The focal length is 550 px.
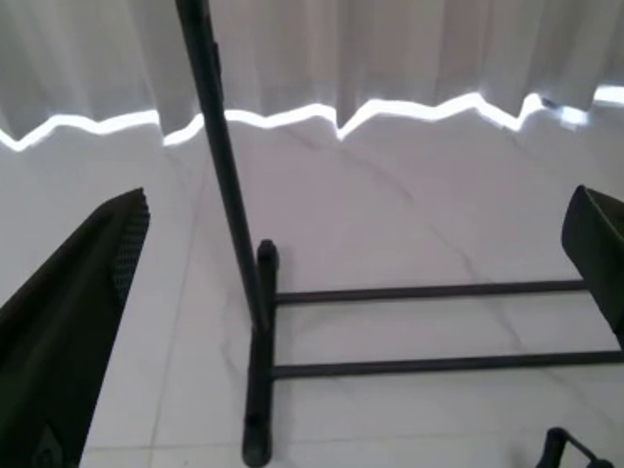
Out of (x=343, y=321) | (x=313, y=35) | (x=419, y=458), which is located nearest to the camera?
(x=419, y=458)

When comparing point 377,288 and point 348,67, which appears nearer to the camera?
point 377,288

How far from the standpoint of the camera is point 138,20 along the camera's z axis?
1120 mm

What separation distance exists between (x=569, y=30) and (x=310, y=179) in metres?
0.662

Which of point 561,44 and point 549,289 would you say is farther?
point 561,44

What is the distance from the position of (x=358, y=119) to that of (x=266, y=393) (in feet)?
2.446

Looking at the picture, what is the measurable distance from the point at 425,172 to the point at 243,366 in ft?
1.928

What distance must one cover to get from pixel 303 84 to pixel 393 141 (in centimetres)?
25.2

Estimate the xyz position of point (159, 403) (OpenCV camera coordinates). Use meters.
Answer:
(-0.231, 0.259, 0.831)

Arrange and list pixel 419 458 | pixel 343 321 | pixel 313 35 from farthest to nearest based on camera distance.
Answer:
1. pixel 313 35
2. pixel 343 321
3. pixel 419 458

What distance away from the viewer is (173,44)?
1175mm

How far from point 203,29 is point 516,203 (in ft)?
2.726

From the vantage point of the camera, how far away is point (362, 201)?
1125mm

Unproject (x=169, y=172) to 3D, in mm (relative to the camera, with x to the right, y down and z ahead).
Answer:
(-319, -138, 1222)

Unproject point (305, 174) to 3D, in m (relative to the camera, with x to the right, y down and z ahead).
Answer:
(-0.013, -0.131, 1.194)

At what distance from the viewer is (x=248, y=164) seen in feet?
3.993

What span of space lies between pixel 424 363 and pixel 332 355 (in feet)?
0.476

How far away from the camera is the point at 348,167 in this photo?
120.1cm

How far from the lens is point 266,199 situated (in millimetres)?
1142

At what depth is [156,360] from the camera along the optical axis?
2.897 ft

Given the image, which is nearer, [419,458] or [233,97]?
[419,458]

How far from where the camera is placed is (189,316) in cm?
94.0

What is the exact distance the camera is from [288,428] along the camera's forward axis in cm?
79.4
